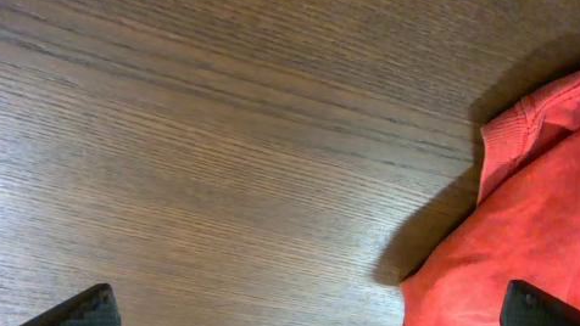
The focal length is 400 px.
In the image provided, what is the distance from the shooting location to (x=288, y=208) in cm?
19.5

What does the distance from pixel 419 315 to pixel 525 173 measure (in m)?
0.090

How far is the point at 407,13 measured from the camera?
0.155m

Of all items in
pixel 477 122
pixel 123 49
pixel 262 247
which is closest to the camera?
pixel 123 49

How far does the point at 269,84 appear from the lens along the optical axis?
166 millimetres

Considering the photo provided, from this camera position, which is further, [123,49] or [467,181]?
[467,181]

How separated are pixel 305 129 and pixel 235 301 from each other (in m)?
0.109

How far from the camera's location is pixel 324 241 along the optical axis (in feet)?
0.676

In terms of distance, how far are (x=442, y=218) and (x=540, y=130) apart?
63 mm

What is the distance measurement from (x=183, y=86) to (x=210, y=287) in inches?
4.38

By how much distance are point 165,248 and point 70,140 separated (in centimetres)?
6.8

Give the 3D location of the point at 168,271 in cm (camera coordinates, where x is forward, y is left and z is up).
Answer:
(20.9, 6.3, -5.7)

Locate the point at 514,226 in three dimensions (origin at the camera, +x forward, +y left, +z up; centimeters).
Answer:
(18.0, -10.6, -3.0)

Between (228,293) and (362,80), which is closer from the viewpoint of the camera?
(362,80)

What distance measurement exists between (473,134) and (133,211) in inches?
6.48

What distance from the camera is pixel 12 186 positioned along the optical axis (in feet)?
0.597

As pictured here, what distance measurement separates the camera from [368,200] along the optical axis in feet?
0.642

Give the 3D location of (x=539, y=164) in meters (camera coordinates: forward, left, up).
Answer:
(0.172, -0.113, -0.001)

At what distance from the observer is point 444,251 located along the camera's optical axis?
19.4cm

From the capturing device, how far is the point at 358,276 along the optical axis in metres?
0.219

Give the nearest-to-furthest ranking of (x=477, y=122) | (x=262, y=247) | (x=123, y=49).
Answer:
(x=123, y=49) < (x=477, y=122) < (x=262, y=247)

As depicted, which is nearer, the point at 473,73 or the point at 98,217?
the point at 473,73

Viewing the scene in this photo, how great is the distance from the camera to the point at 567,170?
0.548 ft
